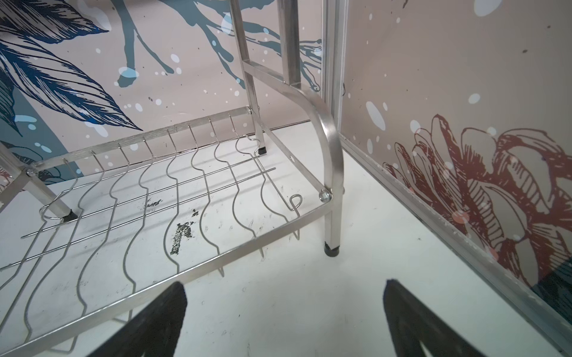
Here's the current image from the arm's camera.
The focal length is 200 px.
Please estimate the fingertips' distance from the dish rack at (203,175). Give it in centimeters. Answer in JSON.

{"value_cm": 29.7}

